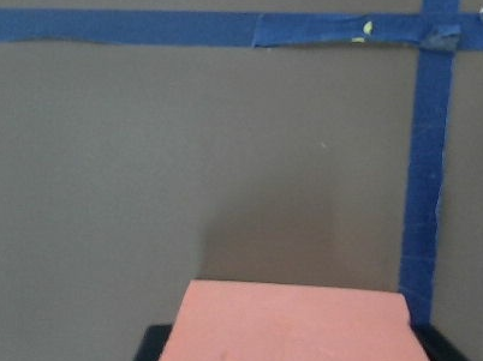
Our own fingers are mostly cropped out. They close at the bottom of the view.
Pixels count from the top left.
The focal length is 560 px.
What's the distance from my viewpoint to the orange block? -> ~12.5 centimeters
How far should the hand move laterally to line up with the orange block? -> Left 0.8 centimeters
